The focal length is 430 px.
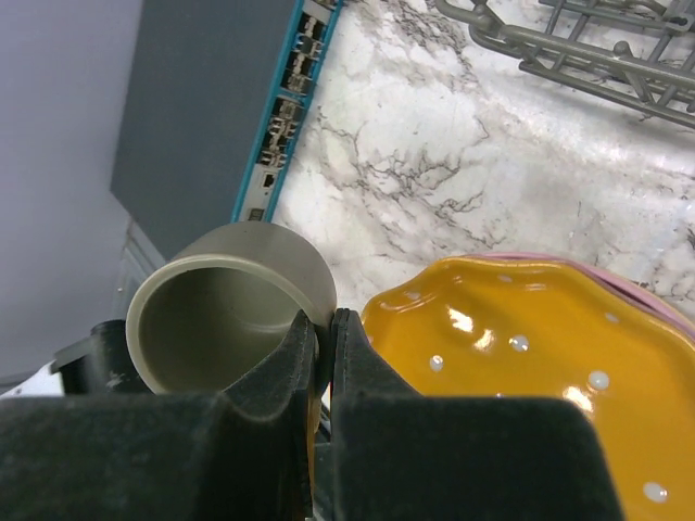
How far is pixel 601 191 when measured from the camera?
0.736 ft

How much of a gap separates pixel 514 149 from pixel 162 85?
1.293 ft

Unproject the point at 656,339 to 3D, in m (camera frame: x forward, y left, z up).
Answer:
(0.166, -0.121, -0.030)

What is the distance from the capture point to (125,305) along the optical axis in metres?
0.659

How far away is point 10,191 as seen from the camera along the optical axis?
513 millimetres

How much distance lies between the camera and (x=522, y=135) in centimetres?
25.1

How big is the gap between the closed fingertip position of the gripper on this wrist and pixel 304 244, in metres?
0.028

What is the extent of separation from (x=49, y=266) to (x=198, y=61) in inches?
15.04

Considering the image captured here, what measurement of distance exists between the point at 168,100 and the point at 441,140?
12.67 inches

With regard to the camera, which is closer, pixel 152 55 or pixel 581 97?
pixel 581 97

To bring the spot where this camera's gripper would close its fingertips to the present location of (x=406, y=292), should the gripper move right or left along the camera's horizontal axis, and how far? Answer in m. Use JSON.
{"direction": "right", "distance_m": 0.035}

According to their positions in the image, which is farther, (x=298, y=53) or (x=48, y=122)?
(x=48, y=122)

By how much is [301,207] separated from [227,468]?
34.6 centimetres

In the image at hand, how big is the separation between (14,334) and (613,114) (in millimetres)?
755

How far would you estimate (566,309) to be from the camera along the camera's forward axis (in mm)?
191

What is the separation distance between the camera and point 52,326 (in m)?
0.638

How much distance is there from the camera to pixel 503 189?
26.0 centimetres

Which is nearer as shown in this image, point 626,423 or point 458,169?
point 626,423

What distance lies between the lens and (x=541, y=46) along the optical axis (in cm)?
15.6

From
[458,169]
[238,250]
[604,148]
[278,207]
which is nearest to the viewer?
[238,250]

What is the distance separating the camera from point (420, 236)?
30.0 centimetres

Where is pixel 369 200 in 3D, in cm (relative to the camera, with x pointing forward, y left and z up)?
(33.0, -1.5, 4.9)

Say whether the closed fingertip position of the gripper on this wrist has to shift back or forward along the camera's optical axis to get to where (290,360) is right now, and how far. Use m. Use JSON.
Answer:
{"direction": "back", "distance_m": 0.051}

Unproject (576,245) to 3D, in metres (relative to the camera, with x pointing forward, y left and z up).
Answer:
(0.233, -0.124, 0.010)

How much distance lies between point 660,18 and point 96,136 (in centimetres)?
58.7

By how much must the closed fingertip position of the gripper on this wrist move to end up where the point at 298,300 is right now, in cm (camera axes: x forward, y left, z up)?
(-2.5, 1.0, 0.9)

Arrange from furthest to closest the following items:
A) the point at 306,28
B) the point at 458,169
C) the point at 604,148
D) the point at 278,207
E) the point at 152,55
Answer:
the point at 152,55 → the point at 278,207 → the point at 306,28 → the point at 458,169 → the point at 604,148
